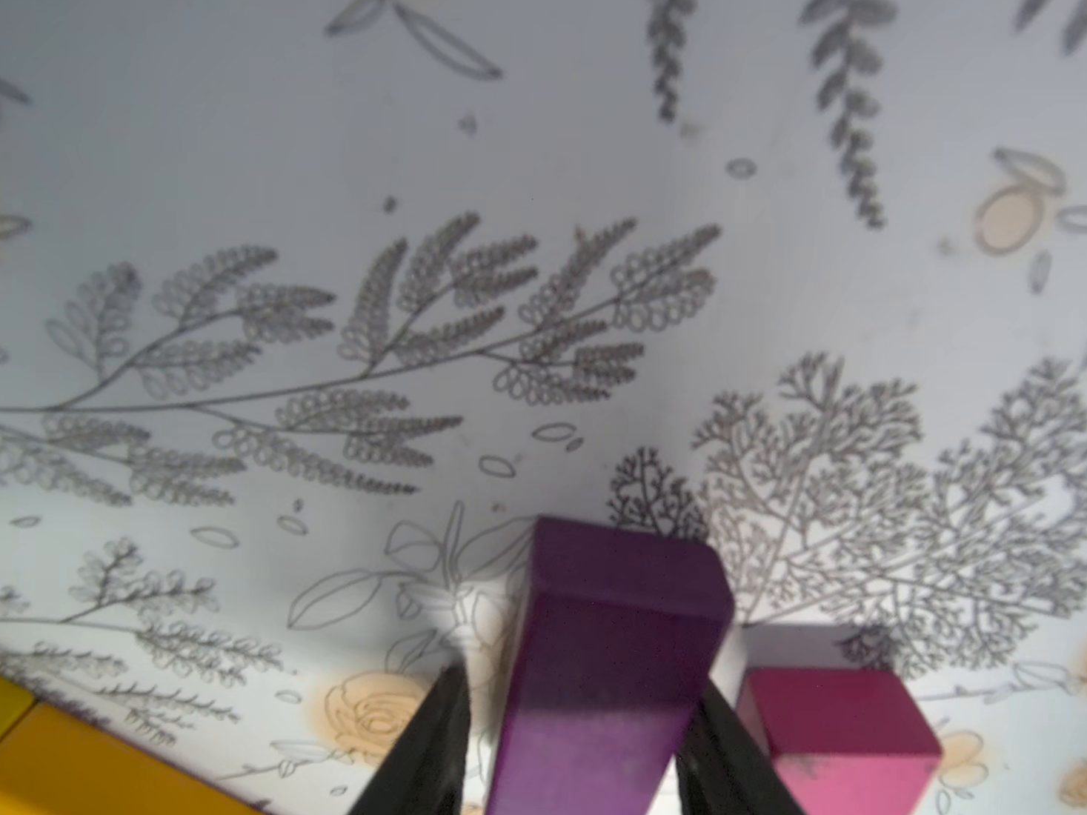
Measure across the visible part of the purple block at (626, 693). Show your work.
True size ~ 2.9 cm
Edge pixels: (512, 674), (695, 706)
Apparent size = sqrt((695 - 512)**2 + (706 - 674)**2) = 186 px
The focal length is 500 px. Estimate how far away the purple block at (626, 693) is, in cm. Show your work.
Depth = focal length * true size / apparent size = 500 * 2.9 / 186 = 7.8 cm
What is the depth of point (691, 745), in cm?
8.2
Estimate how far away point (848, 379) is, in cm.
6.9
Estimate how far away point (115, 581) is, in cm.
8.4
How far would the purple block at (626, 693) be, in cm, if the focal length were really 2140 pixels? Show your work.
Depth = focal length * true size / apparent size = 2140 * 2.9 / 186 = 33.4 cm
